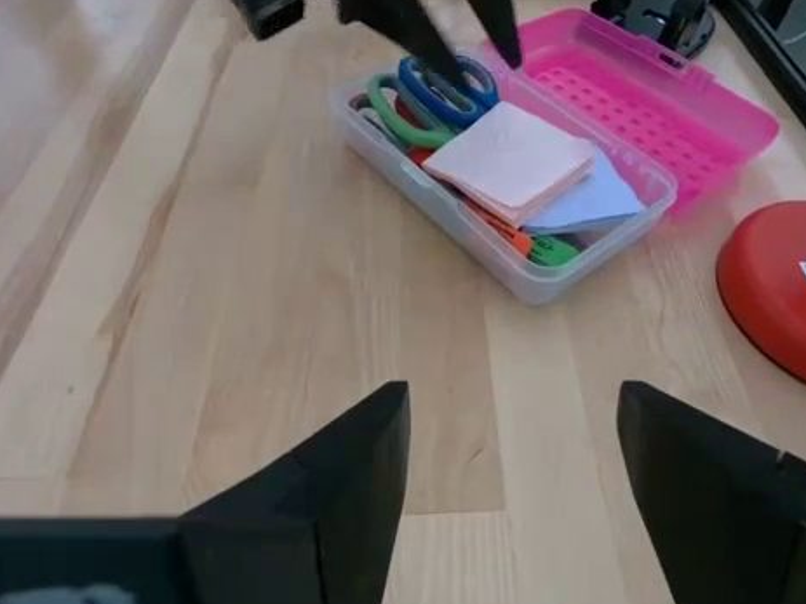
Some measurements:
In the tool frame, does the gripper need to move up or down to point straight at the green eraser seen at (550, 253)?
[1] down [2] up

1

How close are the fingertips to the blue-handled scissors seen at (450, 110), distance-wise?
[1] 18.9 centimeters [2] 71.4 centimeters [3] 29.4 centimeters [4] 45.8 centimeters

3

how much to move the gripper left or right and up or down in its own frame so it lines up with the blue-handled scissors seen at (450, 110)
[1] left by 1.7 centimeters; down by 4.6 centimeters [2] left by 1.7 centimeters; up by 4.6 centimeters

2

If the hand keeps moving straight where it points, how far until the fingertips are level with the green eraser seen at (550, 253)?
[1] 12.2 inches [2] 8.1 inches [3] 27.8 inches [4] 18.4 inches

2

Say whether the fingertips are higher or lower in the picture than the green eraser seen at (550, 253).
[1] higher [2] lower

2

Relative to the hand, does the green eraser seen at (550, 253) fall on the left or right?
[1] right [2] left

1

